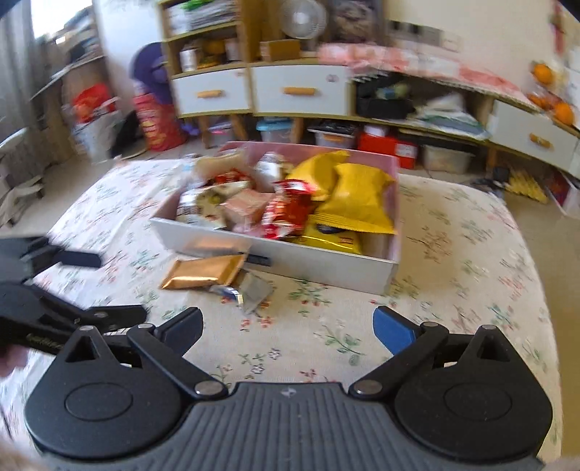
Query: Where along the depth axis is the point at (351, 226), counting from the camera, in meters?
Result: Maybe 0.235 m.
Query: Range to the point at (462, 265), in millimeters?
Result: 248 mm.
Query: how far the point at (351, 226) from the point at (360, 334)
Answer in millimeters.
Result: Estimated: 94 mm.
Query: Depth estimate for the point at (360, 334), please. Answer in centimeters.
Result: About 21.0 cm.
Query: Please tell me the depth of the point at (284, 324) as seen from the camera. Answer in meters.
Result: Roughly 0.222 m from the viewpoint.
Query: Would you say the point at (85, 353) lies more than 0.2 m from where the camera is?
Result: No.
